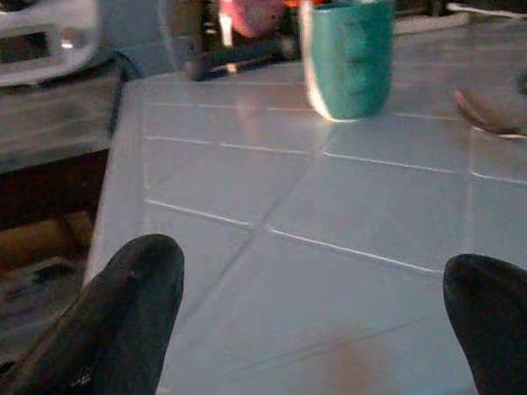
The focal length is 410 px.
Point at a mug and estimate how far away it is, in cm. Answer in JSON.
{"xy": [348, 60], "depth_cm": 33.5}
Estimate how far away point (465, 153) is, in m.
0.291
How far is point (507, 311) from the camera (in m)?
0.076
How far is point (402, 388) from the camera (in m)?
0.143
